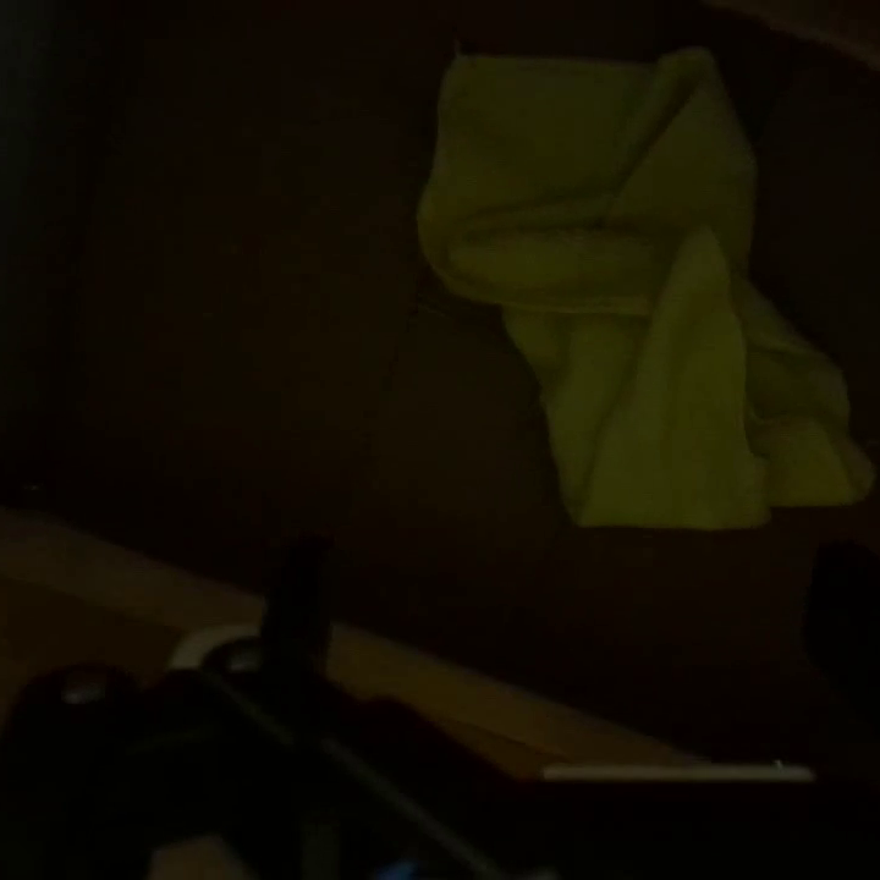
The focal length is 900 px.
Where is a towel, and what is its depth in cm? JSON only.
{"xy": [661, 336], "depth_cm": 36.8}
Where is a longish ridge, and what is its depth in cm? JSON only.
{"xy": [557, 259], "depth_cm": 37.8}
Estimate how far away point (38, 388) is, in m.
0.45
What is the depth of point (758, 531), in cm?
44.5
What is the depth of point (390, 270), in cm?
42.6
